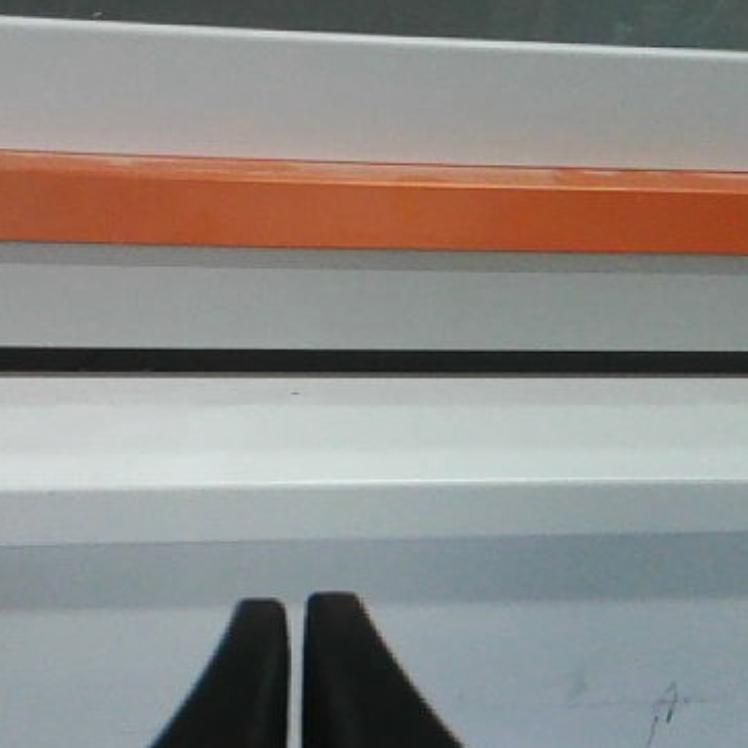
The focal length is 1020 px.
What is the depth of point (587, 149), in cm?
32.3
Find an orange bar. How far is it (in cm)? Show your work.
Pixel: (321, 195)
Endpoints: (319, 247), (321, 164)
Span in pixels = sqrt((321 - 319)^2 + (247 - 164)^2) = 83 px
True span ≈ 2.5 cm
Depth = focal length * true span / span in pixels = 1020 * 2.5 / 83 = 30.7 cm
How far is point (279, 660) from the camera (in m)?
0.100
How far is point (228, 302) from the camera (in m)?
0.334
